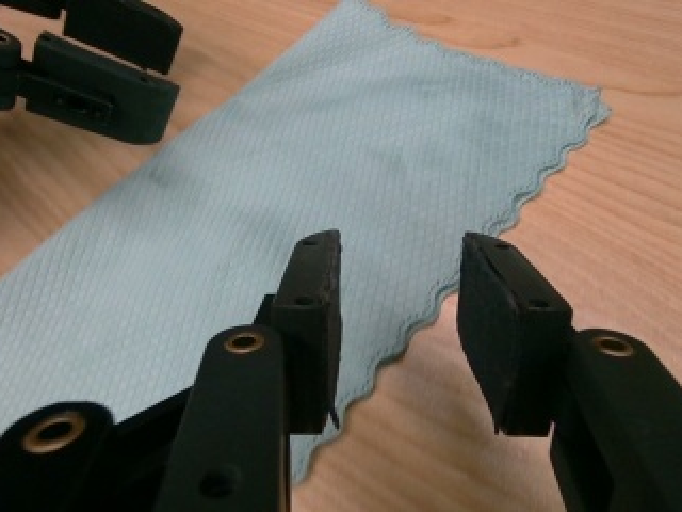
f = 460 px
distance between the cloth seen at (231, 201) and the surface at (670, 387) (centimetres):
14.4
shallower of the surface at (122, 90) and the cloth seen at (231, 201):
surface at (122, 90)
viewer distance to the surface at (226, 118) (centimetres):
19.3
